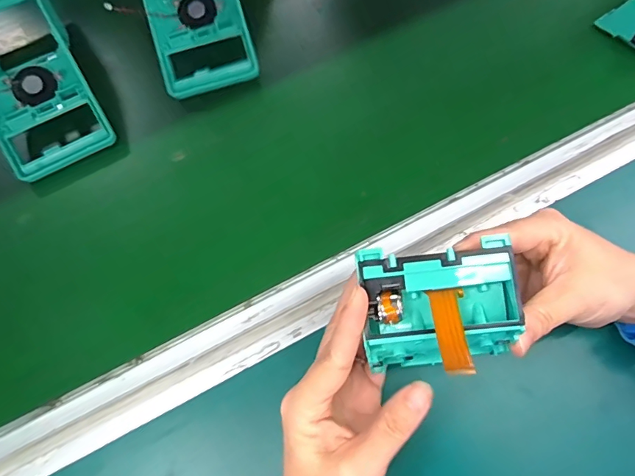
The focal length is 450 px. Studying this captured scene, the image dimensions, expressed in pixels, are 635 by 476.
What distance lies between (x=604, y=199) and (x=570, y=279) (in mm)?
811

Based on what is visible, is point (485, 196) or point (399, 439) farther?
point (485, 196)

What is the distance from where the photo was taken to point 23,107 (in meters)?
0.39

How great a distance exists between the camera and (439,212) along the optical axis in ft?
1.09

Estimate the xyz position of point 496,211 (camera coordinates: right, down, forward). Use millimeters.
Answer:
(135, -20, 324)

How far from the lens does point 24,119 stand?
0.39 m

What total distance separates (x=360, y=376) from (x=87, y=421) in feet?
0.59

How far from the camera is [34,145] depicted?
1.295 ft

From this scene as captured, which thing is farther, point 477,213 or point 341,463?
point 477,213

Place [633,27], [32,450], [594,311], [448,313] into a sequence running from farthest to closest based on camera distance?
[633,27], [32,450], [594,311], [448,313]

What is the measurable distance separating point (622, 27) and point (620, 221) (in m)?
0.67

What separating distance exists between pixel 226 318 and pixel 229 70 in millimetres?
213

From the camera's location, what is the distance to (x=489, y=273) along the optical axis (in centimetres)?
20.3

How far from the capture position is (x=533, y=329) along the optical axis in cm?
21.4

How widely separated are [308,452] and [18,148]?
345mm

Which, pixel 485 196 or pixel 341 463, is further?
pixel 485 196

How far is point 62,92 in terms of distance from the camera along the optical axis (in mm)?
395

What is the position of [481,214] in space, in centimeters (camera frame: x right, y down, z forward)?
(12.5, -1.8, 32.6)

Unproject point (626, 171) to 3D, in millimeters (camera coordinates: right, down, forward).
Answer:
(618, -132, 835)

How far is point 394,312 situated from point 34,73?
0.38 metres

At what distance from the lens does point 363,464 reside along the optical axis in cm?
20.2

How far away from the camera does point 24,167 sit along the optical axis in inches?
14.80

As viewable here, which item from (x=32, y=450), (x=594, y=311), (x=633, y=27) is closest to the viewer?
(x=594, y=311)
